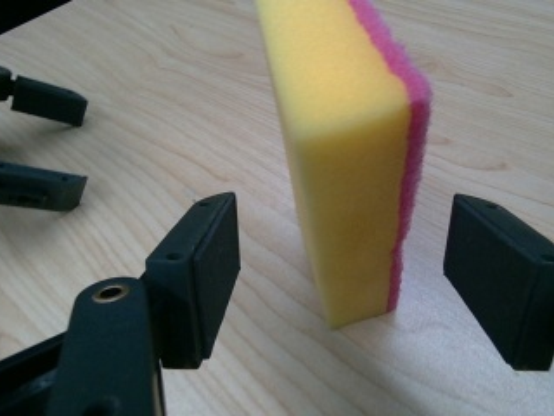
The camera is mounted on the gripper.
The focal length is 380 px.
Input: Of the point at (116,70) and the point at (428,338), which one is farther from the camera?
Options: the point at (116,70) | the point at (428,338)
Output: the point at (116,70)
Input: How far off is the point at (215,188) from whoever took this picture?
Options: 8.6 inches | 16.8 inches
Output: 8.6 inches
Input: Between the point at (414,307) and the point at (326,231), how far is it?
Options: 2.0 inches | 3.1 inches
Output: 3.1 inches
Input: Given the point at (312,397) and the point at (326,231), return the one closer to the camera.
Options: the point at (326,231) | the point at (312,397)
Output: the point at (326,231)
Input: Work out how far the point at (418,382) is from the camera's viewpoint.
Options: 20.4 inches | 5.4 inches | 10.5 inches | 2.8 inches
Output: 5.4 inches
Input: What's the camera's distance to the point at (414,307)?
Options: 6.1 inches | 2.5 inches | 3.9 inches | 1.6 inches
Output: 6.1 inches
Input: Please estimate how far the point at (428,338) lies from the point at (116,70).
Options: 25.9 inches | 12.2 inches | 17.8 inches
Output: 12.2 inches
